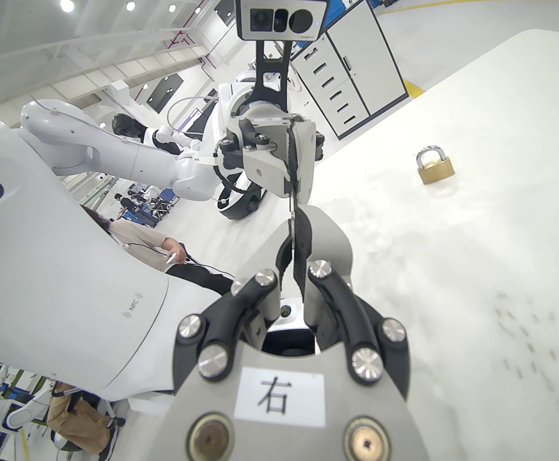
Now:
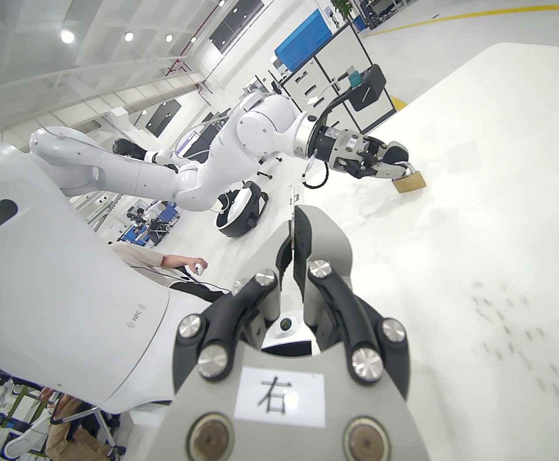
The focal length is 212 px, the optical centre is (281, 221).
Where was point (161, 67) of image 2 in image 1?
[164, 39]
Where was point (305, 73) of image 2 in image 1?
[315, 49]
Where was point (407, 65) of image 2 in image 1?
[423, 47]
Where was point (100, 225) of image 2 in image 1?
[101, 202]
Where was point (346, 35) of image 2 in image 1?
[360, 11]
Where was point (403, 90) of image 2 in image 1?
[417, 73]
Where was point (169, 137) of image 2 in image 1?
[170, 113]
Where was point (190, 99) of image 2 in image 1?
[193, 74]
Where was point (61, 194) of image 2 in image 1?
[52, 174]
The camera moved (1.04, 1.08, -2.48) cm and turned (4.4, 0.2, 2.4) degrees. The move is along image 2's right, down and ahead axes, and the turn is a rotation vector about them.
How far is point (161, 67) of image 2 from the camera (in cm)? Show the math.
Match in image 1: (164, 39)
Lens distortion: too large to triangulate
Estimated depth ≈ 463.0 cm
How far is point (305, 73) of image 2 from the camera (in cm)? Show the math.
Match in image 1: (315, 49)
Lens distortion: too large to triangulate
Estimated depth ≈ 183.0 cm
